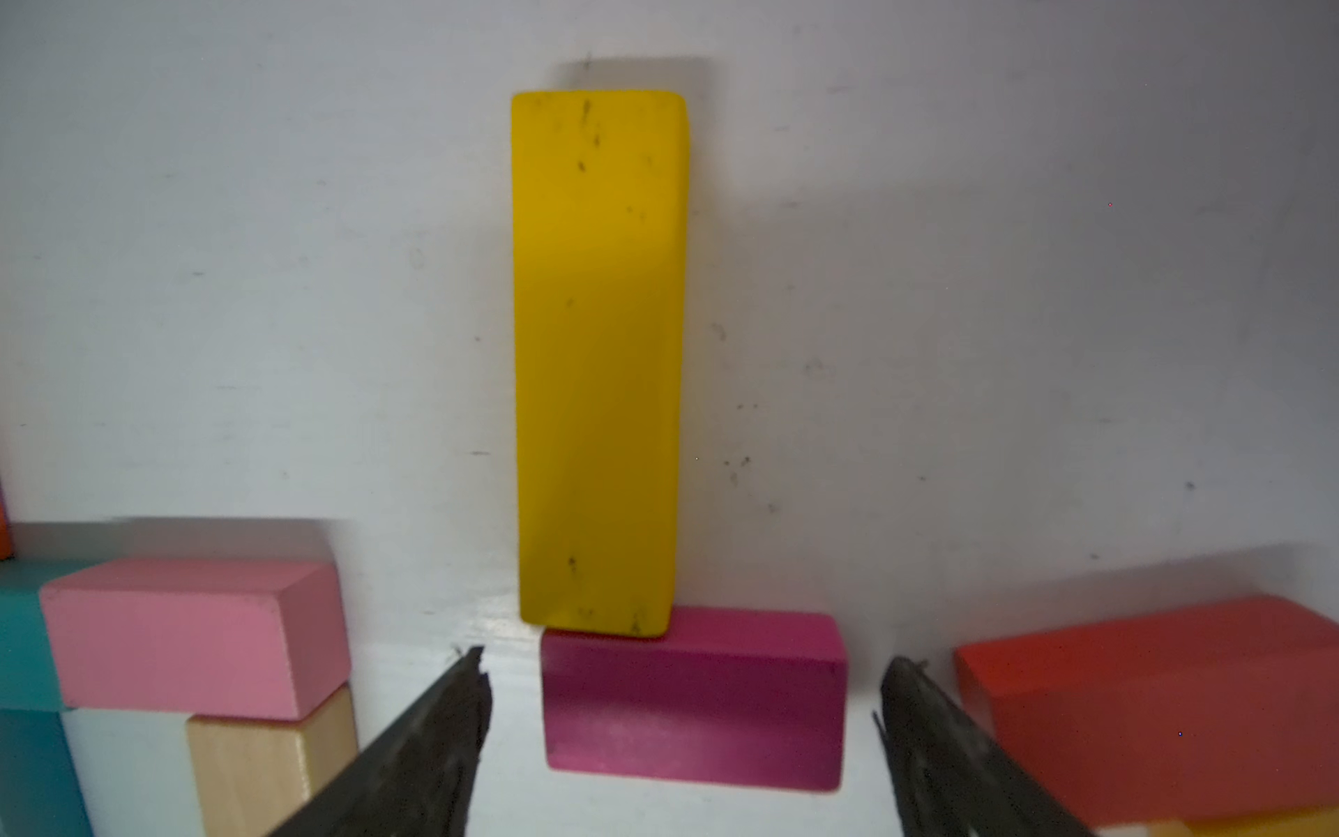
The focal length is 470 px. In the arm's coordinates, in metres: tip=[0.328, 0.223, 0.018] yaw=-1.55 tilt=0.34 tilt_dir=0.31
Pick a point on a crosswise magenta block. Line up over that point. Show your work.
Crosswise magenta block: at (692, 723)
Going straight down, the gripper lands at: (694, 688)
Error right in the picture ≈ 0.000 m
Error up in the picture ≈ -0.007 m
Picture right, in the arm's axes = (cos(yaw), sin(yaw)) = (cos(-1.55), sin(-1.55)) = (0.021, -1.000)
Picture up, in the arm's axes = (-sin(yaw), cos(yaw)) = (1.000, 0.021)
Move = error right × picture right + error up × picture up = 0.000 × (0.021, -1.000) + (-0.007) × (1.000, 0.021) = (-0.007, 0.000) m
New position = tip + move = (0.328, 0.223) + (-0.007, 0.000) = (0.321, 0.223) m
Distance to move = √((-0.007)² + 0.000²) = 0.007 m
Lined up to begin with (within 0.02 m)? 0.007 < 0.02, so yes
